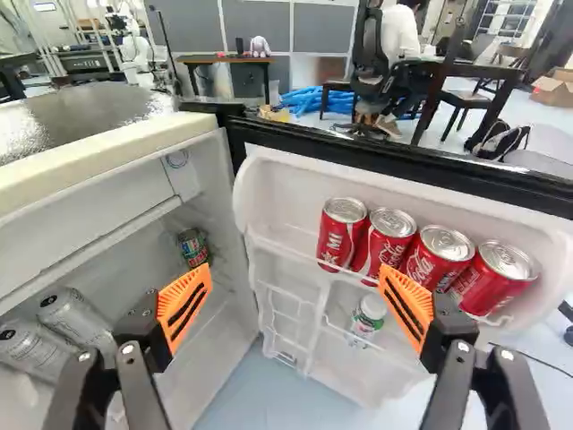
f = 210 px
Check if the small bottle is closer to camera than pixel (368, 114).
yep
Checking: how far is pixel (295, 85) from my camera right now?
324 cm
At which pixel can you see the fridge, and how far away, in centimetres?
(98, 202), 29 cm
